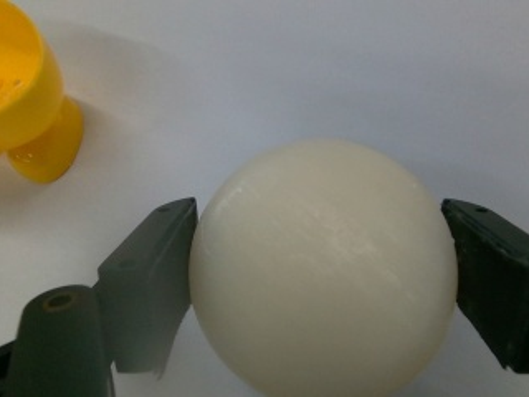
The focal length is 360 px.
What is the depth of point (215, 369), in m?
0.14
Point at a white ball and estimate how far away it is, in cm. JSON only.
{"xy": [324, 275], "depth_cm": 7.4}
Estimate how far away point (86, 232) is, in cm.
17.1
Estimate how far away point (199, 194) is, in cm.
17.1
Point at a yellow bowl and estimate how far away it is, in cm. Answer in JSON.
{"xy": [5, 111], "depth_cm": 13.5}
